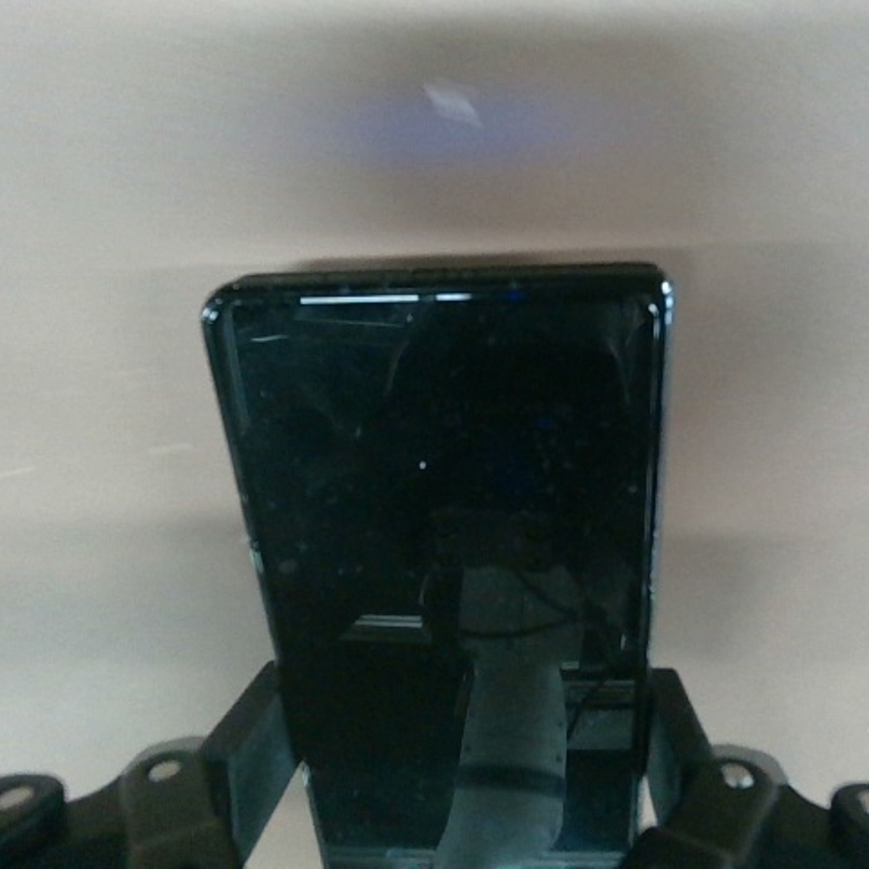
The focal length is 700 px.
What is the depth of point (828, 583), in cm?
16.1
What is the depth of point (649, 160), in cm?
11.9
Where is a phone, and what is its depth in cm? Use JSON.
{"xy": [444, 429], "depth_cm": 10.9}
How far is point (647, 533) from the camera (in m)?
0.115
